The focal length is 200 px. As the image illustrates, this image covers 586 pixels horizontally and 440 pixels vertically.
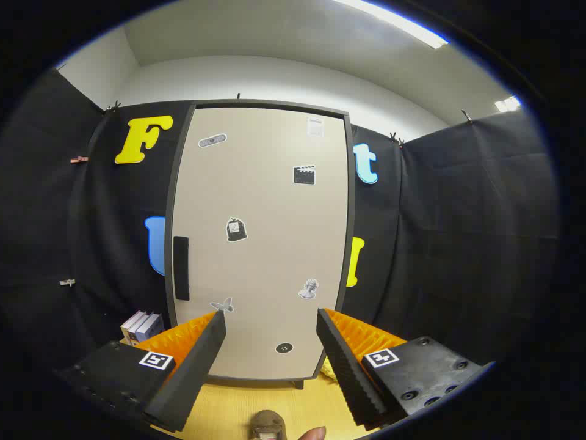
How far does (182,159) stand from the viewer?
35.8 centimetres

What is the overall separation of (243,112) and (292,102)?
118 millimetres

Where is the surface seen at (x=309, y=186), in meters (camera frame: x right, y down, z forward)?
(0.033, -0.076, 0.394)

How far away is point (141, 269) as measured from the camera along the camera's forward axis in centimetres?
68.9

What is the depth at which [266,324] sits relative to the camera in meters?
0.376

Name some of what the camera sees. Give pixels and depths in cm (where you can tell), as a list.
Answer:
- black vertical handle [180, 267]: 34.7 cm
- shoe cabinet [260, 244]: 37.6 cm
- wooden floor [230, 409]
- brown shoe [267, 424]

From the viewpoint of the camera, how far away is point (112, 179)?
2.146ft

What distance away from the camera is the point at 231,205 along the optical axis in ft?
1.212

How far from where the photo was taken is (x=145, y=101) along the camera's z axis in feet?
2.536

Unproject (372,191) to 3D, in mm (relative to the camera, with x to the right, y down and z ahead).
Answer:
(478, -197, 1133)

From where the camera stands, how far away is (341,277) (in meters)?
0.398

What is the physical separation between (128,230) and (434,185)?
59.43 inches

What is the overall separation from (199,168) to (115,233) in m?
0.714

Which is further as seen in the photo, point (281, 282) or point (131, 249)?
point (131, 249)

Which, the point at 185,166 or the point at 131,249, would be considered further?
the point at 131,249

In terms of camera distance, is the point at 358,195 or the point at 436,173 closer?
the point at 436,173

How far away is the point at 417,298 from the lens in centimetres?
80.9

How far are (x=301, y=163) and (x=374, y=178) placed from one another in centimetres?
87.5
